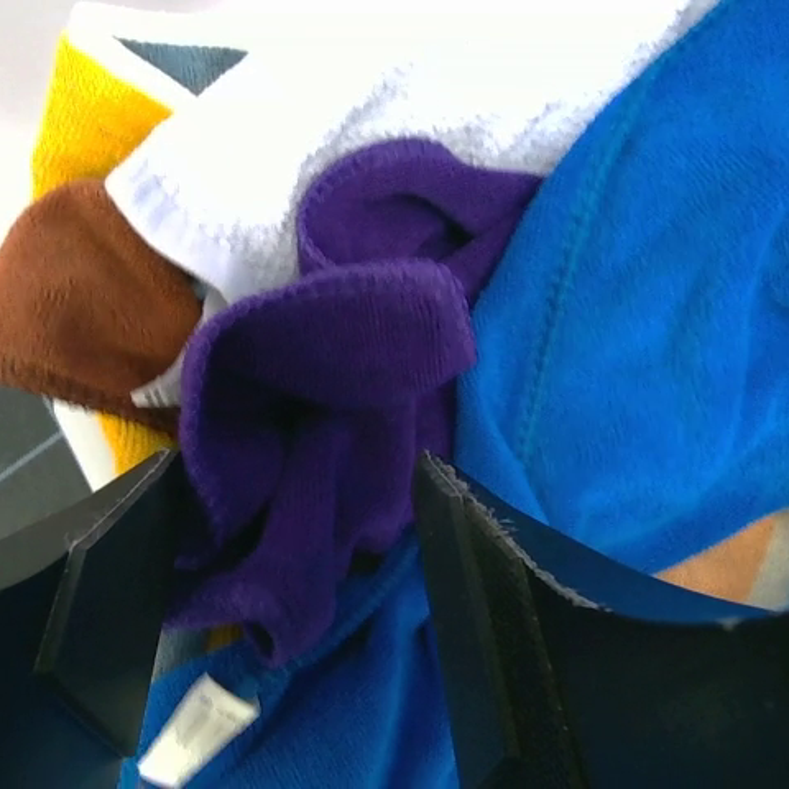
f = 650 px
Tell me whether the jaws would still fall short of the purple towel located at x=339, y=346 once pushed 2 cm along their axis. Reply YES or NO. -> NO.
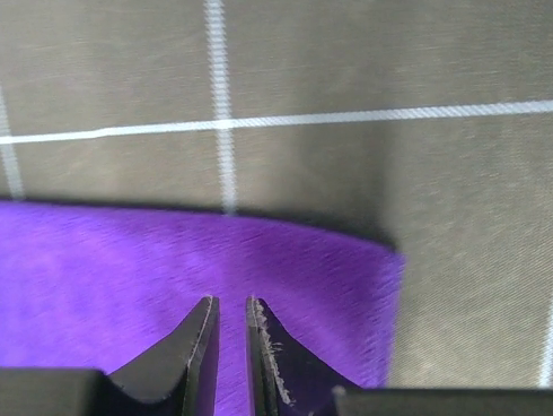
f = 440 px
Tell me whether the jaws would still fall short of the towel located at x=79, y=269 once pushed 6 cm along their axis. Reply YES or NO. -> NO.
